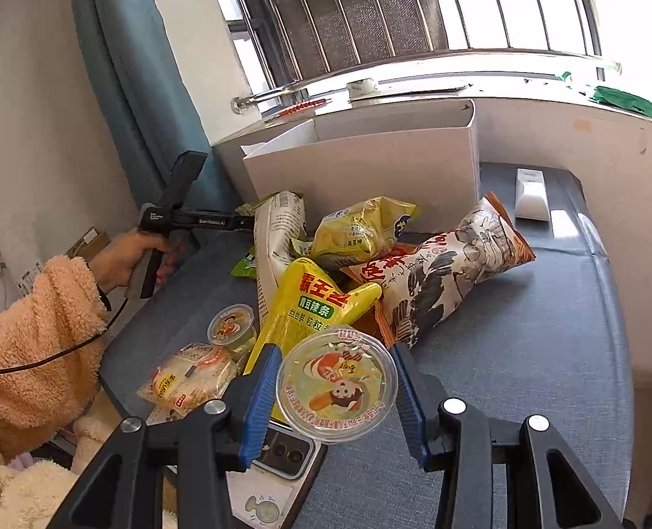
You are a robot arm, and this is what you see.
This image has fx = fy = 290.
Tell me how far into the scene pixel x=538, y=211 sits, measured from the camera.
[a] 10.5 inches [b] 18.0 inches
[a]
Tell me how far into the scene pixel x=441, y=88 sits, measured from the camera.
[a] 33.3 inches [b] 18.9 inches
[b]
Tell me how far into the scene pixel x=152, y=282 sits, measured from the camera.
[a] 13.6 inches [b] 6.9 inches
[a]
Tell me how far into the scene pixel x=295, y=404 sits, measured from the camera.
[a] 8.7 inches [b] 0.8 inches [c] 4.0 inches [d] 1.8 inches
[c]
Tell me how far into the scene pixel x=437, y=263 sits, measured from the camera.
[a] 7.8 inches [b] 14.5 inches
[a]
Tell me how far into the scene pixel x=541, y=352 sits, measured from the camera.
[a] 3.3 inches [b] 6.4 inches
[b]
